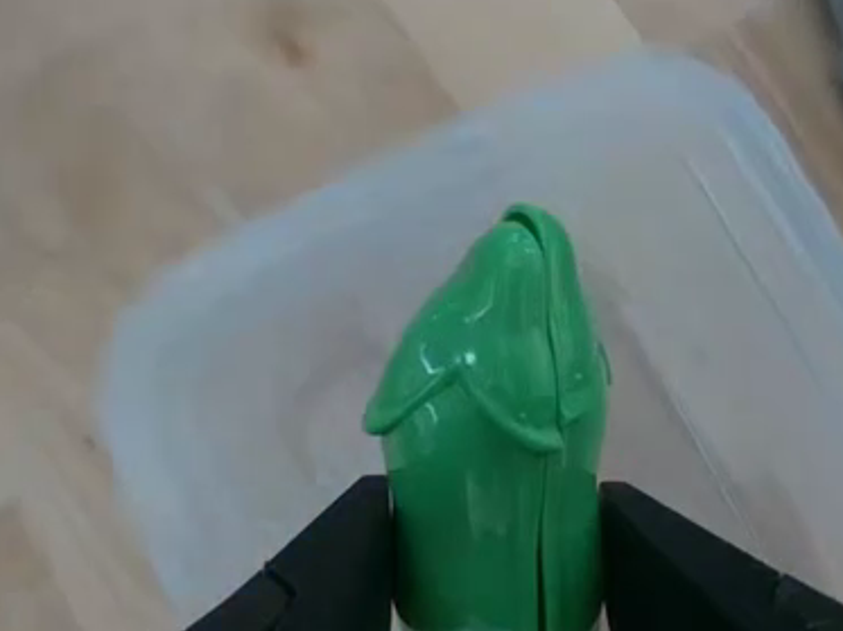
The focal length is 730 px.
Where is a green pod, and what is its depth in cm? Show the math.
Location: (493, 367)
Edge pixels: (389, 499), (597, 499)
Apparent size = 597 - 389 = 208 px
True size ≈ 2.6 cm
Distance = focal length × true size / apparent size = 730 × 2.6 / 208 = 9.1 cm
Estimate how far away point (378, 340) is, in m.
0.164
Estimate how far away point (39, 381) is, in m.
0.166
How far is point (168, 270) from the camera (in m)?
0.167
